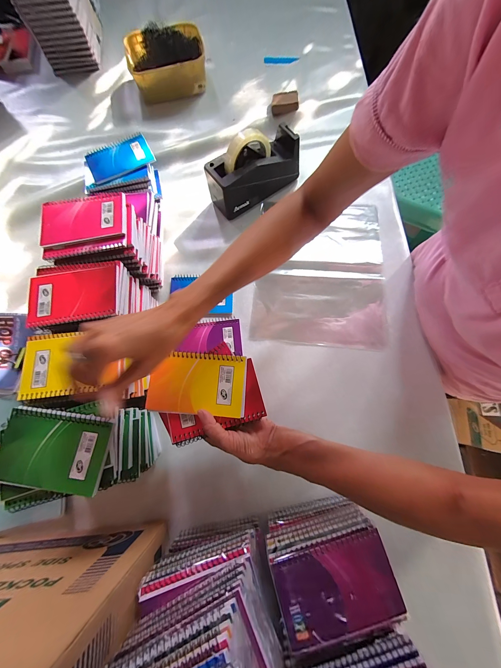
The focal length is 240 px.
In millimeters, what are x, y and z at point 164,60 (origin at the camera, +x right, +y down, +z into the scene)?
(-230, -726, 628)

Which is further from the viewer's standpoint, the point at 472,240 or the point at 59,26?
the point at 59,26

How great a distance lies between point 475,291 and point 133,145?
0.66 meters

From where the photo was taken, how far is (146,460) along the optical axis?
37.8cm

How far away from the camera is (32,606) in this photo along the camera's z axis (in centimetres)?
22.6

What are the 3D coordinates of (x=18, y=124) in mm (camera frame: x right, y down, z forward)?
(-658, -595, 671)

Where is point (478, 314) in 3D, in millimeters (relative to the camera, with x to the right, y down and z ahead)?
(227, -20, 235)

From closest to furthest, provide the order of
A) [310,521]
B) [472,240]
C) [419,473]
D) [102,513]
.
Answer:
[472,240]
[419,473]
[310,521]
[102,513]

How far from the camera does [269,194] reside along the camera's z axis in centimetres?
54.5

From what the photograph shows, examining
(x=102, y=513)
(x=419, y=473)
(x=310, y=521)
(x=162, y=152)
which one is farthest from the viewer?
(x=162, y=152)

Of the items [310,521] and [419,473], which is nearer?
[419,473]

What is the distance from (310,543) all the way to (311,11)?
4.621 ft

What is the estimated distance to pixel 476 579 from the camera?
0.36 m

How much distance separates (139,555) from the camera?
0.30 m

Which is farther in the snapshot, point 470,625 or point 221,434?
point 470,625

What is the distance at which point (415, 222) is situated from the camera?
85.6cm

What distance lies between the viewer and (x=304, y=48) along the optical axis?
70.6 centimetres

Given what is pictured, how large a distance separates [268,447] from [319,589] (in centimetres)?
20.8

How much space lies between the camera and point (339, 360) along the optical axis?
449 millimetres

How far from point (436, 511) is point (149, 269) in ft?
1.70

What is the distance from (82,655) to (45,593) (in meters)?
0.09

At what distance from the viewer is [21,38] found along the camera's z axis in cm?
72.6

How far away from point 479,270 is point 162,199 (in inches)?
23.60
